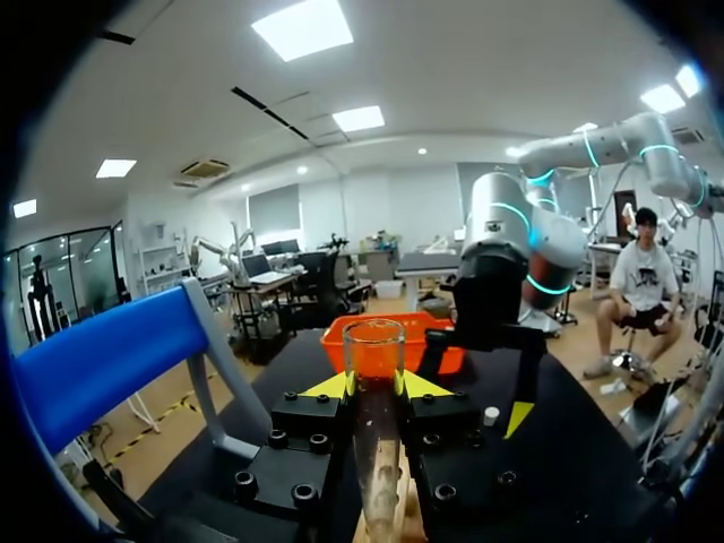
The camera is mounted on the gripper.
depth to the surface at <545, 430>	0.24 m
farther object (the surface at <377, 222> | the surface at <257, 153>)	the surface at <377, 222>
farther-by the surface at <559, 147> vs the surface at <230, 360>	0.18 m
the surface at <403, 121> depth estimate	2.80 m
the surface at <395, 242> depth from viewpoint	4.12 m
